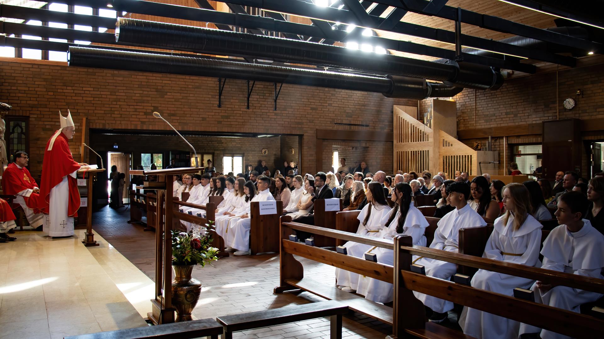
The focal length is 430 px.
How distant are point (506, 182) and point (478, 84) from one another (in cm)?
290

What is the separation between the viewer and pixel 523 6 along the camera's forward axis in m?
6.57

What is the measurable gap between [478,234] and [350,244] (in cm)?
165

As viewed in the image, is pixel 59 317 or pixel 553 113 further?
pixel 553 113

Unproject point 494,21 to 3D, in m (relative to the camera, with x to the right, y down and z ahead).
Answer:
(3.91, -3.00, 8.80)

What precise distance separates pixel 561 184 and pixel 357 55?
4666 millimetres

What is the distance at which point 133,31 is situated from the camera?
7.13 m

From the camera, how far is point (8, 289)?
4188 millimetres

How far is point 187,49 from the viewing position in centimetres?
790

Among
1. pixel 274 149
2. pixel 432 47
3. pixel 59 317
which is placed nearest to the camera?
pixel 59 317

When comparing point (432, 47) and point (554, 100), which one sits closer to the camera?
point (432, 47)

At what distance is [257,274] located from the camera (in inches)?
229

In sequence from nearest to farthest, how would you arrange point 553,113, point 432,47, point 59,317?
point 59,317
point 432,47
point 553,113

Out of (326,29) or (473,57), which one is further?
(473,57)

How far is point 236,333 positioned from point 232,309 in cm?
65

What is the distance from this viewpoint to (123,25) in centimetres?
705

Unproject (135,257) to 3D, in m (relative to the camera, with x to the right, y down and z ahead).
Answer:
(-2.64, 1.40, 6.89)

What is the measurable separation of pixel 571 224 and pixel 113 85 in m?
12.2

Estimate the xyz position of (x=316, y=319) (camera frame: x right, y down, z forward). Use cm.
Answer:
(14, 140, 404)

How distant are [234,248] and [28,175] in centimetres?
415

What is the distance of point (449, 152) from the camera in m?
13.7

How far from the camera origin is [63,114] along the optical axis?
12023 millimetres

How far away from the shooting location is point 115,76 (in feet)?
41.3
